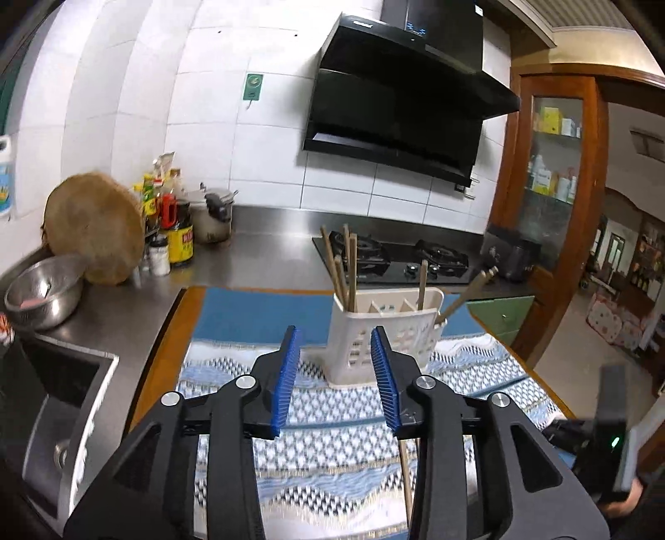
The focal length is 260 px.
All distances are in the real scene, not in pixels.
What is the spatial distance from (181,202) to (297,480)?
2.407 feet

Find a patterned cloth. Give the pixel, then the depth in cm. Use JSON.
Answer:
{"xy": [332, 469], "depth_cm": 24.1}

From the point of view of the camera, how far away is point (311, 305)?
0.565 metres

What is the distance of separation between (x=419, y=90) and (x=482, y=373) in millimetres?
1130

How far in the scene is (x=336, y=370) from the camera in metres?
0.360

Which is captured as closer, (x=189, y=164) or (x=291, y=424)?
(x=291, y=424)

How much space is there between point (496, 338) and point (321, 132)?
0.973 metres

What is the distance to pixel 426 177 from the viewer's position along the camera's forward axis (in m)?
1.204

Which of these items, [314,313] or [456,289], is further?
[456,289]

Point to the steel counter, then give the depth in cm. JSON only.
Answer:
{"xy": [266, 258], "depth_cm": 85.5}

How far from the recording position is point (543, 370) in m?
1.299

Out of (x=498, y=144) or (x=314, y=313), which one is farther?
(x=498, y=144)

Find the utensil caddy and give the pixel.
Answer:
(391, 331)

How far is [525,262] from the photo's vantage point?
3.281 ft

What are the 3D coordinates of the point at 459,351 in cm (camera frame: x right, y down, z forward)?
(26.5, 17.7, 48.6)

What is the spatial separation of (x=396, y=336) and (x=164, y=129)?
1.154 meters

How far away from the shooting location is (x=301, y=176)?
3.495 feet

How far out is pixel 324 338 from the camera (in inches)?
18.89

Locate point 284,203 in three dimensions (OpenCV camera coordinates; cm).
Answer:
(-22.8, -28.9, 109.8)

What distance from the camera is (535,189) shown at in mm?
1106
